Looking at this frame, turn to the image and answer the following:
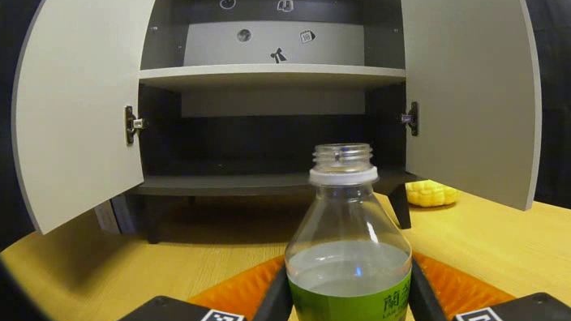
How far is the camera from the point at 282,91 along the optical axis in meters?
0.637

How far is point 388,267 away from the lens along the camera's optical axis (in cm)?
9.7

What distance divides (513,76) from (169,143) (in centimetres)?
62.6

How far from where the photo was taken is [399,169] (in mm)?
449

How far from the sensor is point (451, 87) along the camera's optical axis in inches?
10.99

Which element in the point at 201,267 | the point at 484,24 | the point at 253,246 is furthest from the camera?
the point at 253,246

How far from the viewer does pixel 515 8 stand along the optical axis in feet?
0.455

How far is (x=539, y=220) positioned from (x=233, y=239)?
2.087ft

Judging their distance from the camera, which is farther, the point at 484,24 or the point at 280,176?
the point at 280,176

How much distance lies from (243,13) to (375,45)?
38.1 cm

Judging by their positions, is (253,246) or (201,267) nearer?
(201,267)

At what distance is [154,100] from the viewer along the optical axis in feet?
1.499

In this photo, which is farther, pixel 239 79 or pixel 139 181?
pixel 239 79

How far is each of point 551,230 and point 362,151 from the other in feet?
1.731

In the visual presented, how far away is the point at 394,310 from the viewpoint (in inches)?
3.76

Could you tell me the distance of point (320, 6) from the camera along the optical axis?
617 mm

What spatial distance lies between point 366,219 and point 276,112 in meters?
0.569

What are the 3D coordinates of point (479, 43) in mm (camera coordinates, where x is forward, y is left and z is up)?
(209, -220, 155)

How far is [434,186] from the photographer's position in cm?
51.0

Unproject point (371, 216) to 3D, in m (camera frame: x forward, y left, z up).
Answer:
(0.109, -0.037, -0.029)

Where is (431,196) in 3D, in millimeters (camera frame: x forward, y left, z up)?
(512, -322, -101)

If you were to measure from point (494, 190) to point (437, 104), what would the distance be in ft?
0.547

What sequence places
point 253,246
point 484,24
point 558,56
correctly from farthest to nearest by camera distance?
point 558,56 → point 253,246 → point 484,24
